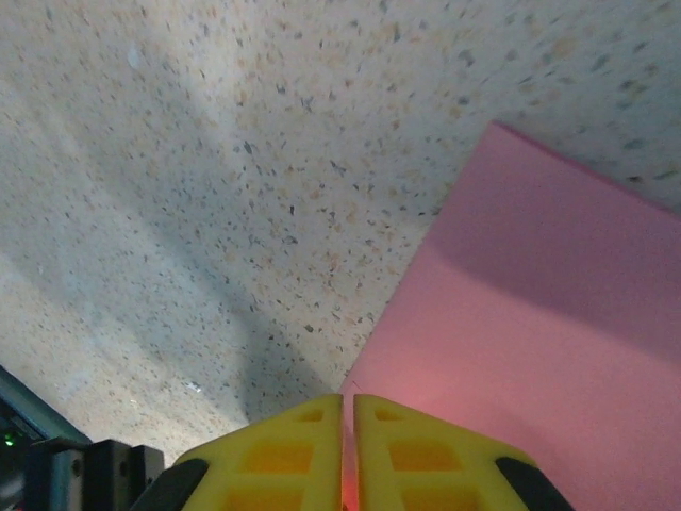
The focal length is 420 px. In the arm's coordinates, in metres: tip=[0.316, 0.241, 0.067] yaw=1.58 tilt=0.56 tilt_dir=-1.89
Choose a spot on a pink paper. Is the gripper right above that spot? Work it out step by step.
Pink paper: at (528, 329)
Where the gripper would land: (432, 323)
Error right in the image ≈ 0.029 m
Error up in the image ≈ 0.005 m
Image right, in the arm's axes = (cos(yaw), sin(yaw)) = (cos(1.58), sin(1.58)) = (-0.009, 1.000)
Image up, in the arm's axes = (-sin(yaw), cos(yaw)) = (-1.000, -0.009)
Move = error right × image right + error up × image up = 0.029 × (-0.009, 1.000) + 0.005 × (-1.000, -0.009) = (-0.005, 0.029) m
Goal = tip + move = (0.316, 0.241) + (-0.005, 0.029) = (0.311, 0.270) m
Distance to move = √((-0.005)² + 0.029²) = 0.029 m
Lined up (within 0.02 m)? 0.029 ≥ 0.02, so no
